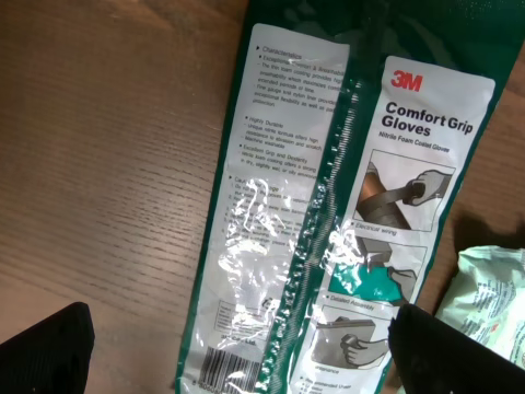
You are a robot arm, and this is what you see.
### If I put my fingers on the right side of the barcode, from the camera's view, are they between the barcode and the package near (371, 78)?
yes

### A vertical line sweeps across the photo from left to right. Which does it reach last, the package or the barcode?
the package

